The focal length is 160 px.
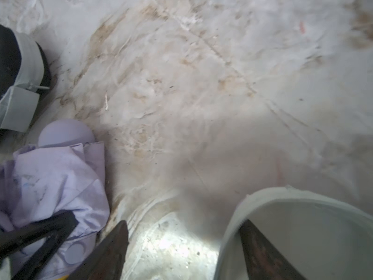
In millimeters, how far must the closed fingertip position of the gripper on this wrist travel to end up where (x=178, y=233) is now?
38

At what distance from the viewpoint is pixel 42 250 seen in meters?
0.110

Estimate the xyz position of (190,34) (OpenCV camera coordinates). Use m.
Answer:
(0.004, -0.088, 0.140)

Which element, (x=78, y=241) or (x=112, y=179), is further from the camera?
(x=112, y=179)

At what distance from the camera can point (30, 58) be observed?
16.7 centimetres

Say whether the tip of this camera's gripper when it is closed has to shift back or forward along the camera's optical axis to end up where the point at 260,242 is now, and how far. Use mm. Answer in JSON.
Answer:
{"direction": "back", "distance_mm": 21}

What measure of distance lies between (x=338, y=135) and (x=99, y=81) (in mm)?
211

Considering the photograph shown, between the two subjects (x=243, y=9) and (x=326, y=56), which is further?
(x=243, y=9)

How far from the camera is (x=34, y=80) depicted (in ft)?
0.560

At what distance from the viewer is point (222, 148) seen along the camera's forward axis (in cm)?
12.2

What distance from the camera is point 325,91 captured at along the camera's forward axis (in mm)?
105

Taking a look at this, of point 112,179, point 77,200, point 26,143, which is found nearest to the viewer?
point 77,200

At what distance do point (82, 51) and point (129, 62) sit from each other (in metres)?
0.071

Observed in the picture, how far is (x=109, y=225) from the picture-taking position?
0.148 m

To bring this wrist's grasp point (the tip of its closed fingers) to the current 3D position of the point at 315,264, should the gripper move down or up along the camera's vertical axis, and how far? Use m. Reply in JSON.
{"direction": "down", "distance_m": 0.021}

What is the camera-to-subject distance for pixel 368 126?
0.097 m

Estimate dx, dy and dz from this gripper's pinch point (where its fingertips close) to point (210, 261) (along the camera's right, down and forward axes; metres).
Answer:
(0.019, 0.035, 0.022)

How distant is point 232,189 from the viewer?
0.386 ft

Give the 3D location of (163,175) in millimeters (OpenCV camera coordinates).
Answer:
(-20, 29, 136)

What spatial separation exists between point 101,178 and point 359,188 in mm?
187

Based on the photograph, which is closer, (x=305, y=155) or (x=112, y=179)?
(x=305, y=155)

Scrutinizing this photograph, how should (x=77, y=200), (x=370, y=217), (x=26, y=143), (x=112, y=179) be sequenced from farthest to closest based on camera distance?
(x=26, y=143)
(x=112, y=179)
(x=77, y=200)
(x=370, y=217)

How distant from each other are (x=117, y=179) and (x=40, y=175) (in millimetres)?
56

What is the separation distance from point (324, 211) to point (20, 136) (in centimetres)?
32.5

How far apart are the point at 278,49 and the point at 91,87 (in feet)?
0.596

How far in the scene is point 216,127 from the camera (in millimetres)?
125

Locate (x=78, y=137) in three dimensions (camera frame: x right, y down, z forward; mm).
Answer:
(-94, -2, 135)
